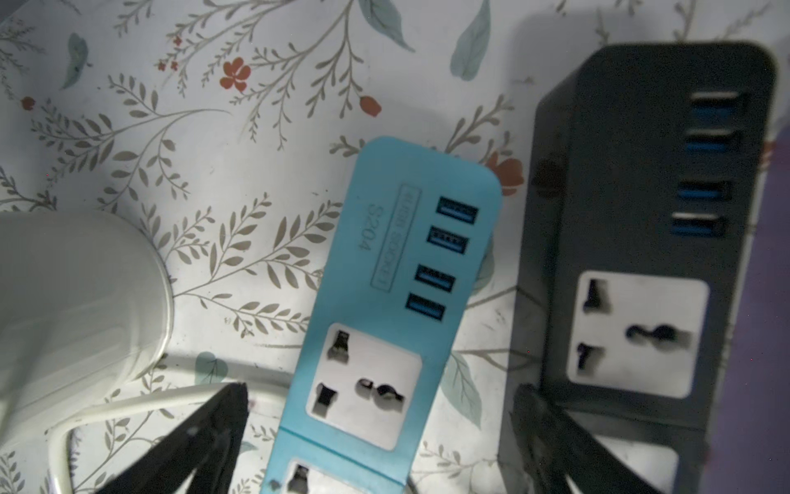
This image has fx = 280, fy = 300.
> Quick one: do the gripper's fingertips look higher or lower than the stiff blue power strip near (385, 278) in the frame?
lower
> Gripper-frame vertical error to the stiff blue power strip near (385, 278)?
up by 3.7 cm
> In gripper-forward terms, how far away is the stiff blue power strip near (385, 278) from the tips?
about 1.4 cm
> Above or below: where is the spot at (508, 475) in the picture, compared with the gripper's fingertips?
below
